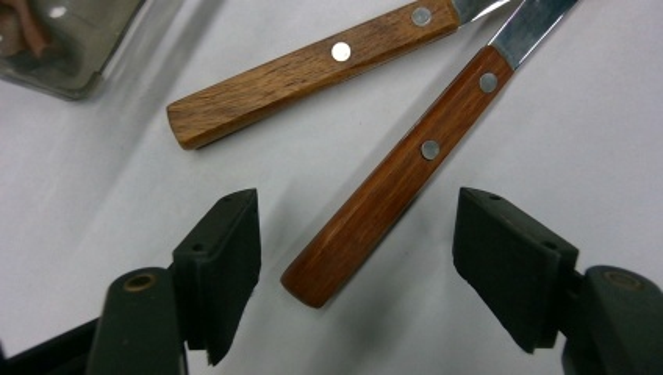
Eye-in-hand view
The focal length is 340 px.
The lighter handle at <313, 71> is how far from the camera, in m? Reply in plain English.
The estimated depth of the lighter handle at <313, 71> from the camera is 0.109 metres.
Looking at this photo, what's the depth of the redder handle at <399, 177>, in m? Reply in plain English.
The distance between the camera and the redder handle at <399, 177> comes out to 0.107 metres.
Depth-wise, pixel <412, 22> or pixel <494, 255>: which comes first? Reply in plain English.
From the camera's viewpoint, the closer of pixel <412, 22> and pixel <494, 255> is pixel <494, 255>.
For this image, determine the depth of pixel <225, 350>. Answer in m. Reply in plain English.
Pixel <225, 350> lies at roughly 0.072 metres from the camera.
Is pixel <207, 17> less than 0.054 metres away from where the picture was taken? (yes/no)
No
